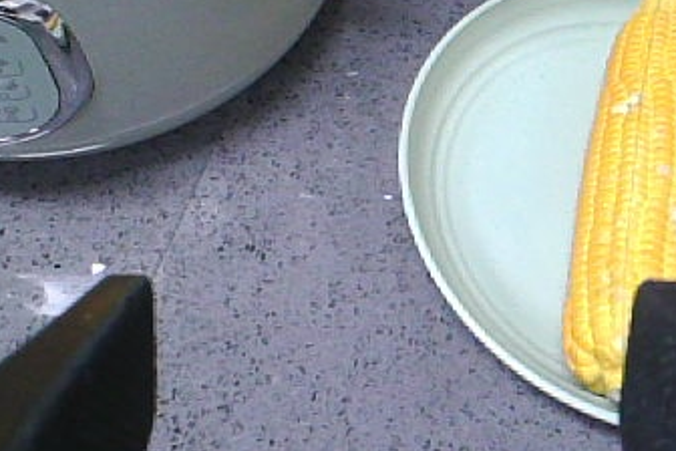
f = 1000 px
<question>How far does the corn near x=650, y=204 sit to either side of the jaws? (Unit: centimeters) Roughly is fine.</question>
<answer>right: 9</answer>
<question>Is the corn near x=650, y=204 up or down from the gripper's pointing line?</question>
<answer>down</answer>
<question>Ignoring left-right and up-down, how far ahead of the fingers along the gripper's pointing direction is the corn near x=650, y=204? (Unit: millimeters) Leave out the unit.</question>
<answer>207</answer>
